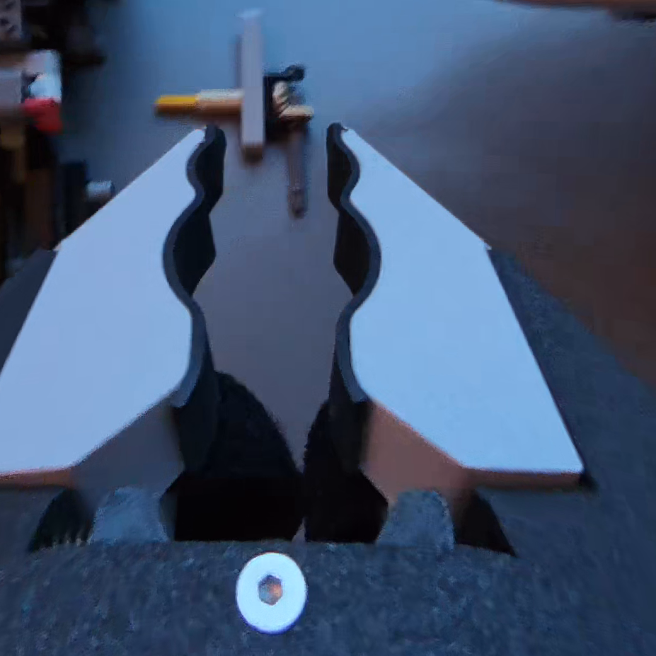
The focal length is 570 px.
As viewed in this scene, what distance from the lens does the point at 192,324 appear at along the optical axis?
82 millimetres

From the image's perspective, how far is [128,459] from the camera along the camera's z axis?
0.226 feet

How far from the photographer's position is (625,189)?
22.5cm

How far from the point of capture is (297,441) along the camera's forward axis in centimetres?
20.2

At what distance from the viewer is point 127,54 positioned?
0.193m

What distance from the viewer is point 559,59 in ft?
0.729

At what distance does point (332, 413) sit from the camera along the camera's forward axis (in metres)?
0.087
